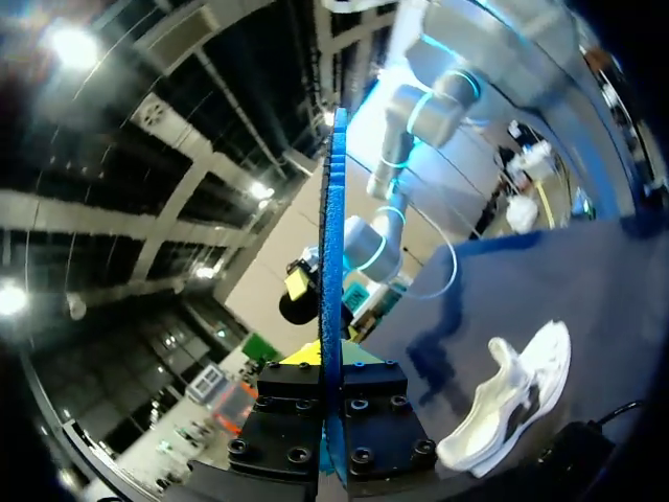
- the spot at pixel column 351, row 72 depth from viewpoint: 453.0cm
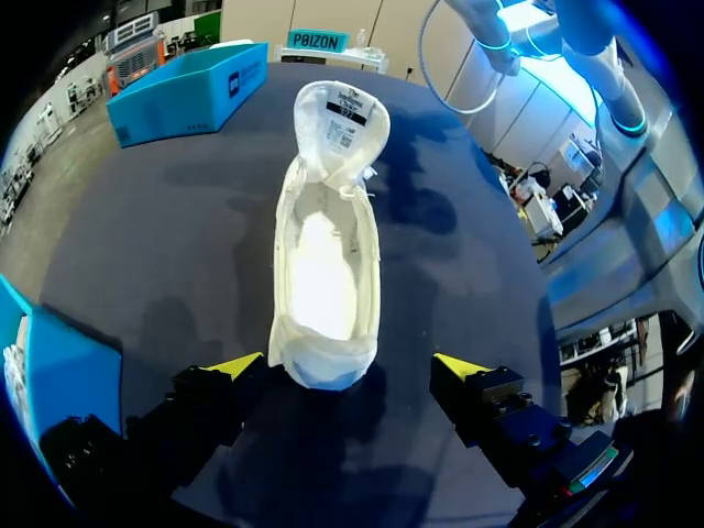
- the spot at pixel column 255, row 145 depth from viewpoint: 33.6cm
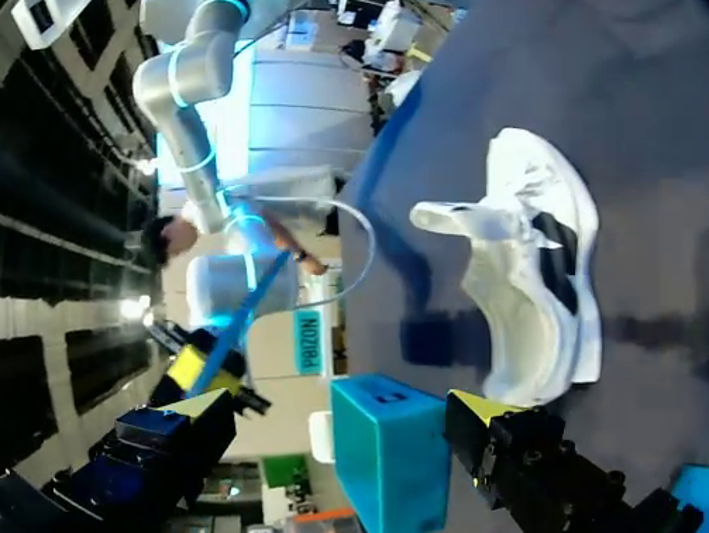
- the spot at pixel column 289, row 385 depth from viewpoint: 238.4cm
